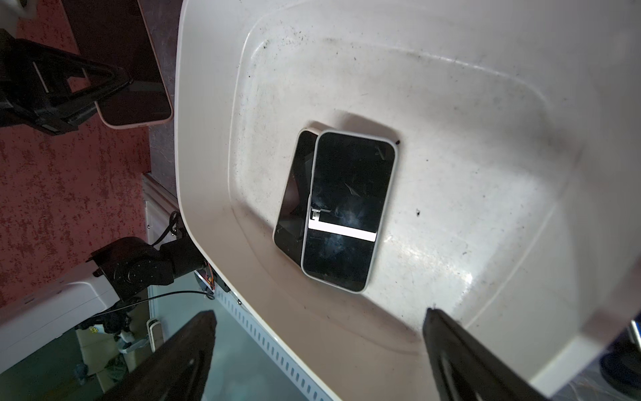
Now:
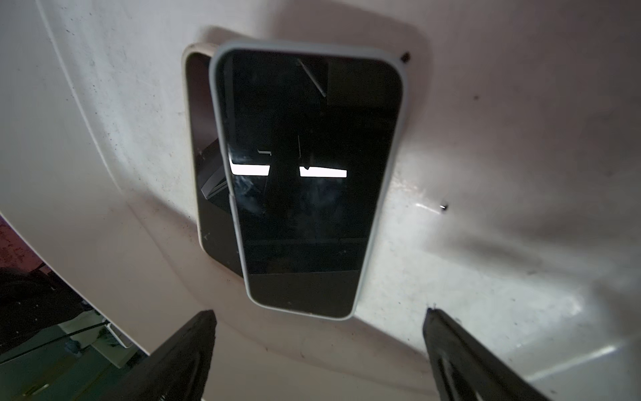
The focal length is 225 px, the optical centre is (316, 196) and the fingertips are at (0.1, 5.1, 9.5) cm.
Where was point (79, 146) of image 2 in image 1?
[221, 168]
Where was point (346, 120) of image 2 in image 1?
[370, 165]
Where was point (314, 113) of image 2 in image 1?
[356, 162]
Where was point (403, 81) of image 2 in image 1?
[395, 152]
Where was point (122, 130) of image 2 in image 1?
[244, 163]
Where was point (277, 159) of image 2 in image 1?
[336, 185]
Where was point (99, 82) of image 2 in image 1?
[243, 137]
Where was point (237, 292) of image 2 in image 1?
[289, 272]
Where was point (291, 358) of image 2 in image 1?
[320, 318]
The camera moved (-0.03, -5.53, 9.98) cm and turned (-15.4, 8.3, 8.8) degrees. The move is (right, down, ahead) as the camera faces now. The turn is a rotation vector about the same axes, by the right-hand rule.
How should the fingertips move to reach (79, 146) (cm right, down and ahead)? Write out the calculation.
Same point in image 1: (221, 168)
Lens distortion: small
Corrected for the turn = (221, 168) rotated by (15.4, -8.3, -8.8) degrees = (163, 118)
Shift in x = 163 − 79 = 84 px
Pixels from centre = 163 − 316 = -153 px
Depth = (focal length × move right − pixels from centre × move ahead) / shift = (225 × (-0.03) − (-153) × 9.98) / 84 = (-6.75 − (-1526.94)) / 84 = 1520.19 / 84 = 18.1 cm
Right of the camera ≈ -19.2 cm
Down from the camera ≈ -3.8 cm
Offset = (right, down, depth) − fingertips = (-19.2, -3.8, 18.1) − (0.1, 5.1, 9.5) = (-19.3, -8.9, 8.6) cm
Between the fingers? no
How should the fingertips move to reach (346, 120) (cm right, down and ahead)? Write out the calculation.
Same point in image 1: (370, 165)
Lens distortion: small
Corrected for the turn = (370, 165) rotated by (15.4, -8.3, -8.8) degrees = (329, 95)
Shift in y = 95 − 120 = -25 px
Pixels from centre = 95 − 196 = -101 px
Depth = (focal length × move down − pixels from centre × move ahead) / shift = (225 × (-5.53) − (-101) × 9.98) / (-25) = (-1244.25 − (-1007.98)) / (-25) = -236.27 / (-25) = 9.5 cm
Right of the camera ≈ 1.2 cm
Down from the camera ≈ -3.0 cm
Offset = (right, down, depth) − fingertips = (1.2, -3.0, 9.5) − (0.1, 5.1, 9.5) = (1.1, -8.1, 0.0) cm
Between the fingers? no
